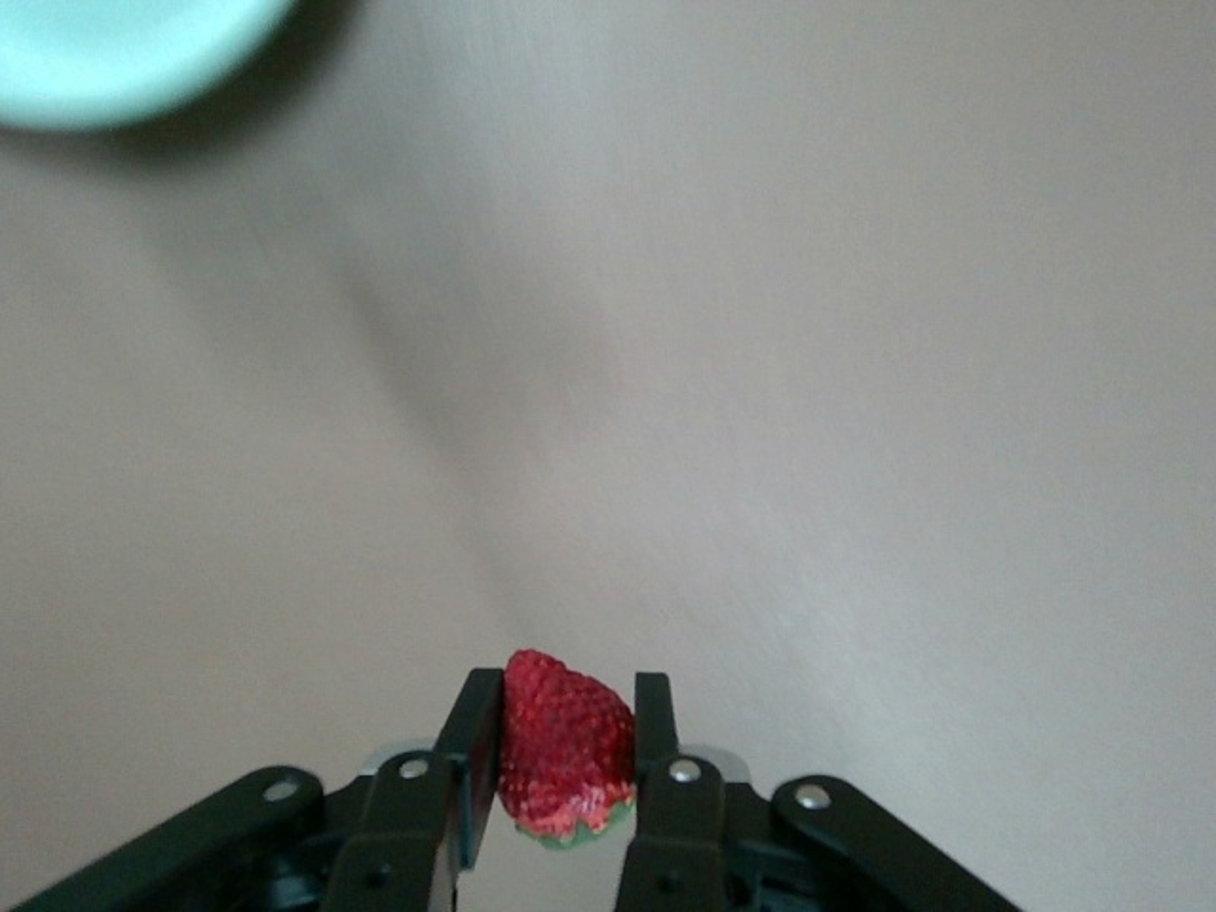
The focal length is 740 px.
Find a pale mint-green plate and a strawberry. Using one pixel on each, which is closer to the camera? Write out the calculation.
Pale mint-green plate: pixel (86, 65), depth ≈ 23.9 cm
Strawberry: pixel (567, 730), depth ≈ 14.0 cm
Comparison: 14.0 < 23.9
Closer: strawberry
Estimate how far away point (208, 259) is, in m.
0.265
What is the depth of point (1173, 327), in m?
0.274
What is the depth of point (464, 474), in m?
0.280
